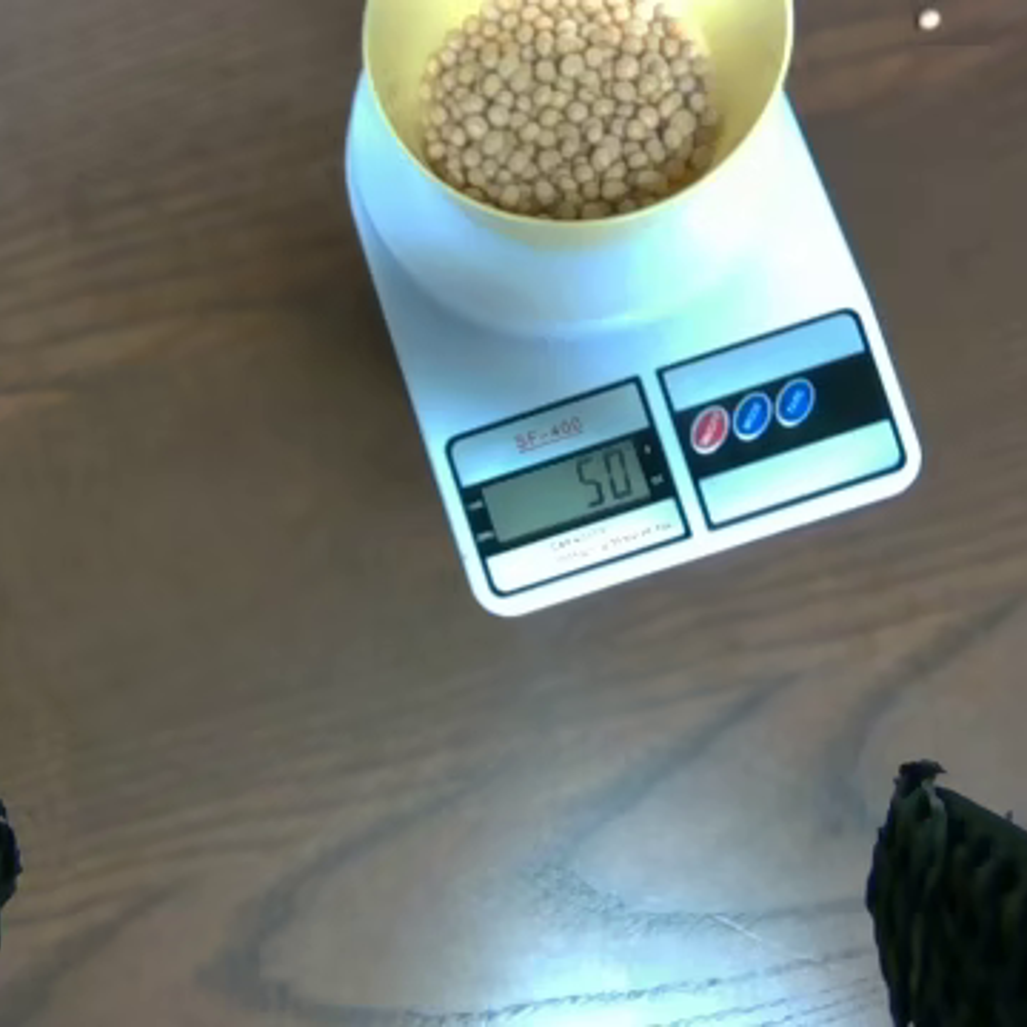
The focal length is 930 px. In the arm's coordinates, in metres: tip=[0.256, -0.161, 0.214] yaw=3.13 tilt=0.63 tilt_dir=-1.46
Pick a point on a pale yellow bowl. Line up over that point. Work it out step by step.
Pale yellow bowl: pixel (743, 72)
Spot straight below the gripper: (504, 725)
Gap right in the picture ≈ 0.073 m
Gap up in the picture ≈ 0.194 m
Picture right, in the arm's axes = (cos(yaw), sin(yaw)) = (cos(3.13), sin(3.13)) = (-1.000, 0.012)
Picture up, in the arm's axes = (-sin(yaw), cos(yaw)) = (-0.012, -1.000)
Move = gap right × picture right + gap up × picture up = 0.073 × (-1.000, 0.012) + 0.194 × (-0.012, -1.000) = (-0.075, -0.193) m
Target = tip + move = (0.256, -0.161) + (-0.075, -0.193) = (0.181, -0.354) m
Length of the move = √((-0.075)² + (-0.193)²) = 0.207 m
Lined up before moving (within 0.02 m)? 0.207 ≥ 0.02, so no
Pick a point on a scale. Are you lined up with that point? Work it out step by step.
Scale: pixel (654, 383)
Spot straight below the gripper: (504, 725)
Gap right in the picture ≈ 0.050 m
Gap up in the picture ≈ 0.112 m
Picture right, in the arm's axes = (cos(yaw), sin(yaw)) = (cos(3.13), sin(3.13)) = (-1.000, 0.012)
Picture up, in the arm's axes = (-sin(yaw), cos(yaw)) = (-0.012, -1.000)
Move = gap right × picture right + gap up × picture up = 0.050 × (-1.000, 0.012) + 0.112 × (-0.012, -1.000) = (-0.051, -0.111) m
Target = tip + move = (0.256, -0.161) + (-0.051, -0.111) = (0.205, -0.272) m
Length of the move = √((-0.051)² + (-0.111)²) = 0.122 m
Lined up (within 0.02 m)? 0.122 ≥ 0.02, so no
